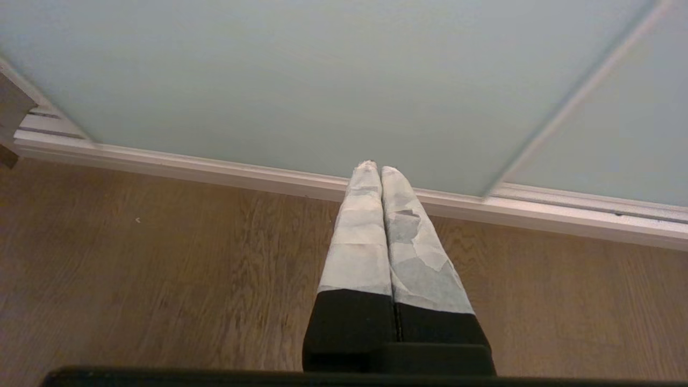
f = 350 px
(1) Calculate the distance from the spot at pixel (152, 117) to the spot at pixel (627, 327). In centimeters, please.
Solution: 98 cm
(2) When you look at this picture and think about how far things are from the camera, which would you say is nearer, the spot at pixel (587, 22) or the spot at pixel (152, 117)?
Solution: the spot at pixel (587, 22)
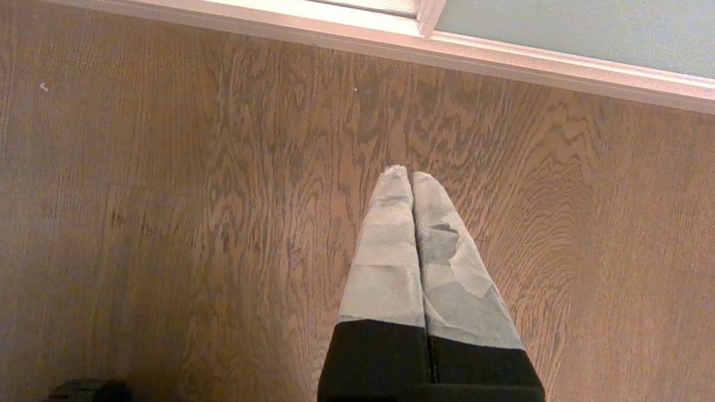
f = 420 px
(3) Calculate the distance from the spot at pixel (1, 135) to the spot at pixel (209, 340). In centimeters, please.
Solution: 38 cm
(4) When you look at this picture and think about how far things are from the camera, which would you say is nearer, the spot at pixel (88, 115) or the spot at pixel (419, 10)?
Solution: the spot at pixel (419, 10)
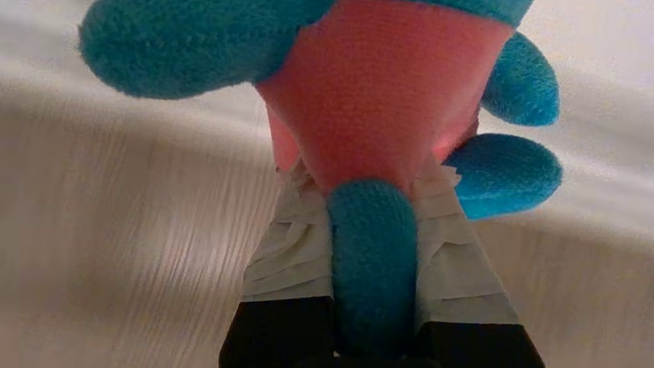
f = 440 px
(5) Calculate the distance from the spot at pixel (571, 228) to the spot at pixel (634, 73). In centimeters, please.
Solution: 21 cm
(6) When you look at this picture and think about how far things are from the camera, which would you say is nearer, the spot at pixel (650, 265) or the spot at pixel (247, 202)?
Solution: the spot at pixel (247, 202)
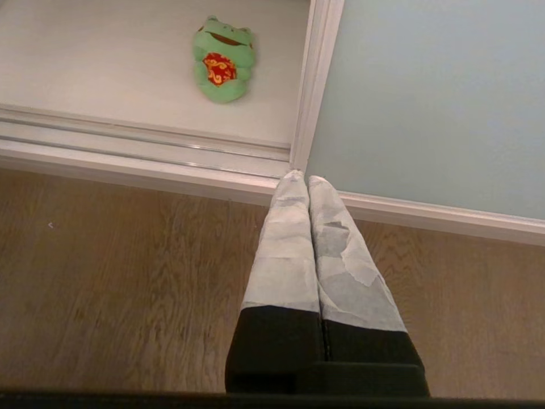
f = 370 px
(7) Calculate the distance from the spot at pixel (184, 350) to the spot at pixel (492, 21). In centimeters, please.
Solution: 63 cm
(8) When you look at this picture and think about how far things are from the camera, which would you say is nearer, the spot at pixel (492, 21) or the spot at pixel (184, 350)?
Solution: the spot at pixel (492, 21)
